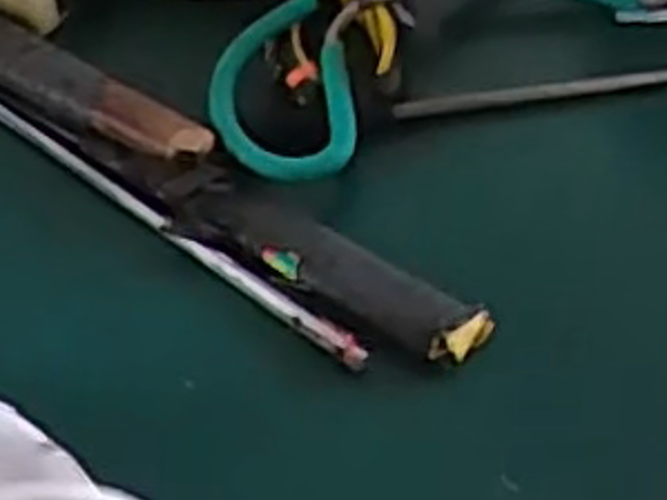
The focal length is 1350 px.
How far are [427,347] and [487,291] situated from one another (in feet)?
0.12

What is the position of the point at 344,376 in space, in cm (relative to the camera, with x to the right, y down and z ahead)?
(0.4, 4.0, 43.1)

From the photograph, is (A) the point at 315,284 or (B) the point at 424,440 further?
(A) the point at 315,284

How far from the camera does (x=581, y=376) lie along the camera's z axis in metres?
0.42

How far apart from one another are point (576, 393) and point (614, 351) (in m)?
0.02

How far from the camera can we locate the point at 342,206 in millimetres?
481

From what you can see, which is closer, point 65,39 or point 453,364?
point 453,364

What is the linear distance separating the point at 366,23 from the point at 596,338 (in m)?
0.18

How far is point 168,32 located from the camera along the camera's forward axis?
0.60 m

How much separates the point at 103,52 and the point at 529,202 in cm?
21.8

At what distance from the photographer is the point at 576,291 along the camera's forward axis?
44.9 cm

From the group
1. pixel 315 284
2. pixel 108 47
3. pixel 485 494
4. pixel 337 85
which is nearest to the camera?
pixel 485 494

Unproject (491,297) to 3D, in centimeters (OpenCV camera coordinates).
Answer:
(5.2, 1.6, 44.8)

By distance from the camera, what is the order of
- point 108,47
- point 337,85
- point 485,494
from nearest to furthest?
point 485,494 → point 337,85 → point 108,47

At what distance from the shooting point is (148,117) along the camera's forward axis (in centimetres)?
49.7

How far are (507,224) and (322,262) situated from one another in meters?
0.07

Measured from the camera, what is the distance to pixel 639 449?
0.40 metres

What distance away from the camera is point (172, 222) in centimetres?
47.9

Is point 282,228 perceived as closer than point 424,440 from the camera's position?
No

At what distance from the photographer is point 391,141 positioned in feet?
1.66

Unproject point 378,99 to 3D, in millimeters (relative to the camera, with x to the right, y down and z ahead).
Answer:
(17, -57, 517)

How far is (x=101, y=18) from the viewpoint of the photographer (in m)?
0.60

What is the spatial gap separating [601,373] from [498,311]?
1.65 inches
